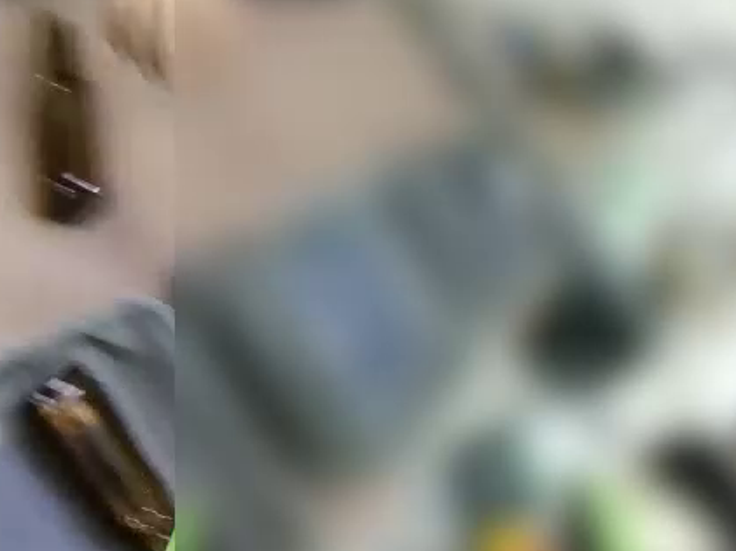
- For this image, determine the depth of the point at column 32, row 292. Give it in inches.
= 16.3
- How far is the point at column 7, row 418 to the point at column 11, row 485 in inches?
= 1.7
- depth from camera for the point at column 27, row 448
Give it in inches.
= 14.0
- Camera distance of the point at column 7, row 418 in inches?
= 13.9
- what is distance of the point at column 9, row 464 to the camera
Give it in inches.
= 13.5
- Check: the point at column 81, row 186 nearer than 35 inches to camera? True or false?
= true
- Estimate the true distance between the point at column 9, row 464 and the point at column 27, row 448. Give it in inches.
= 0.7
